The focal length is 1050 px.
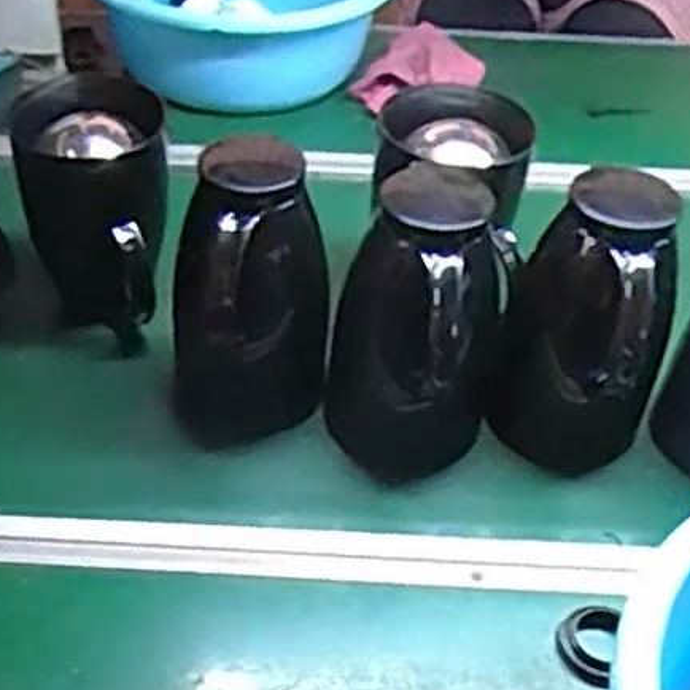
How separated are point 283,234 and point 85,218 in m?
0.158

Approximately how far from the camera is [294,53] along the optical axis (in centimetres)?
108.9

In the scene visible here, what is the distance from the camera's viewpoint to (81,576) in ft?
2.354

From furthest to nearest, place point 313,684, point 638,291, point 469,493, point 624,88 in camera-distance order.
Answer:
point 624,88, point 469,493, point 638,291, point 313,684

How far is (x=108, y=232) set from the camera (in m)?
0.844

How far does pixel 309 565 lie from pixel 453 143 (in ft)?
1.146

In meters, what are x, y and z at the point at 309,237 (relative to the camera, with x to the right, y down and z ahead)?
(-0.029, -0.083, 0.838)

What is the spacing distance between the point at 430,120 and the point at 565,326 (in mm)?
197

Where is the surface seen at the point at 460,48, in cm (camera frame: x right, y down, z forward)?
(12.7, -32.9, 122.6)

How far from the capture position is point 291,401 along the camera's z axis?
33.67 inches

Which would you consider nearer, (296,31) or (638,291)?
(638,291)

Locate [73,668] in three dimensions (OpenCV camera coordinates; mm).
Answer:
(-176, 210, 661)

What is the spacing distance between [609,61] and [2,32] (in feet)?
2.326

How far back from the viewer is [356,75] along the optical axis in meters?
1.159

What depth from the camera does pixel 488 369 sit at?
0.824 metres

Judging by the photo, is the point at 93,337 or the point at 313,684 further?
the point at 93,337

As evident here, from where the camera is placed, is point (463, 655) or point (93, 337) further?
point (93, 337)

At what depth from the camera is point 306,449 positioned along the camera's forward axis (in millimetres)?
831

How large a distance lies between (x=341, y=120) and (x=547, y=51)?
297 millimetres

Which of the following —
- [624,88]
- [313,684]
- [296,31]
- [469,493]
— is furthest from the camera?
[624,88]

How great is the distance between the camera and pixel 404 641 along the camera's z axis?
69.9 centimetres

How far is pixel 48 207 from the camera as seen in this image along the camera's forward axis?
82.1 centimetres

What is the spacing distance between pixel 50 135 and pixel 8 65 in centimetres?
23.5
